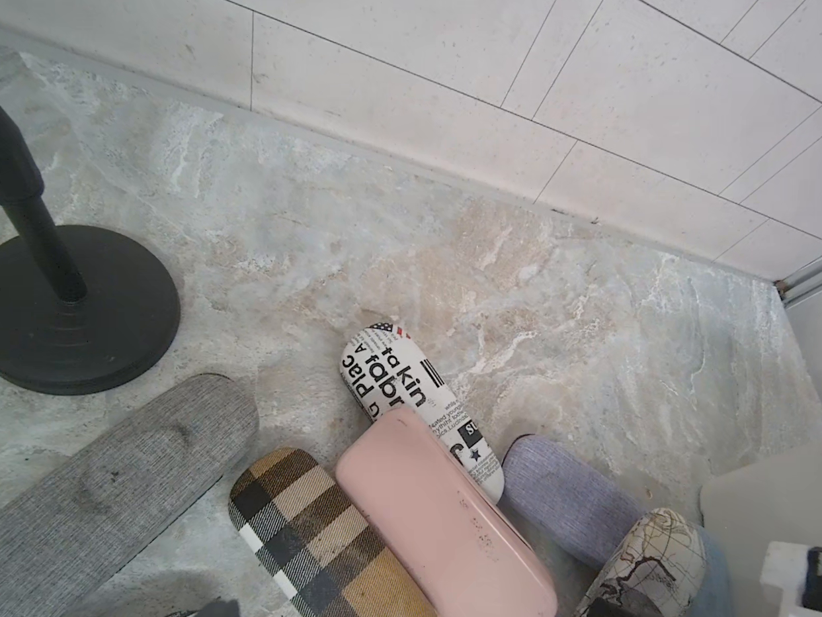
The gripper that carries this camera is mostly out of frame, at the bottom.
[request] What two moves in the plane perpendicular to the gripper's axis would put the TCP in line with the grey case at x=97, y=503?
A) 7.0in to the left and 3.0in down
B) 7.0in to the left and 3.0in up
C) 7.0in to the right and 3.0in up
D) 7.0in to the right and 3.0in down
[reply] A
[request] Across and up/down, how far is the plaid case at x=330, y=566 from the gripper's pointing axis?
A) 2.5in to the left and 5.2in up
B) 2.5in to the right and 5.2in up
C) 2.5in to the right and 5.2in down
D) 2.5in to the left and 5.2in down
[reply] D
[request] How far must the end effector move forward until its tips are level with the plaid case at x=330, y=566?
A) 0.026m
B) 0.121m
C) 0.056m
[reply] B
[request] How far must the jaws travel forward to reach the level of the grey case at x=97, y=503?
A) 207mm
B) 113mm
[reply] B
